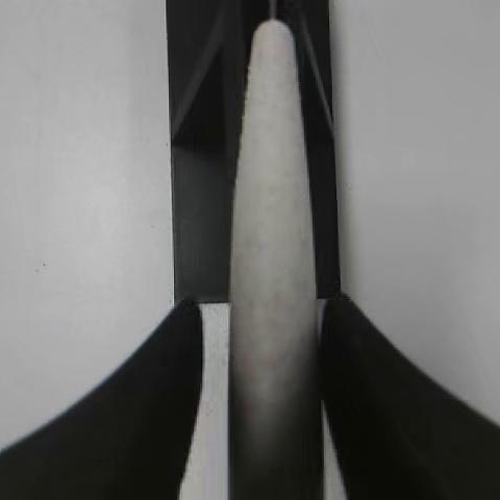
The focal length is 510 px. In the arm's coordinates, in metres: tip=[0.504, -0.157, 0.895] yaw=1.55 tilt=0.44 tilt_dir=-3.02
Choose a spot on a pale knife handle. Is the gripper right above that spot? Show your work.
Pale knife handle: at (270, 260)
Spot straight below the gripper: (264, 338)
Offset right in the image ≈ 0.002 m
Offset up in the image ≈ 0.019 m
Image right, in the arm's axes = (cos(yaw), sin(yaw)) = (cos(1.55), sin(1.55)) = (0.021, 1.000)
Image up, in the arm's axes = (-sin(yaw), cos(yaw)) = (-1.000, 0.021)
Move = offset right × image right + offset up × image up = 0.002 × (0.021, 1.000) + 0.019 × (-1.000, 0.021) = (-0.019, 0.002) m
Goal = tip + move = (0.504, -0.157) + (-0.019, 0.002) = (0.485, -0.155) m
Length of the move = √((-0.019)² + 0.002²) = 0.019 m
Lined up (within 0.02 m)? 0.019 < 0.02, so yes
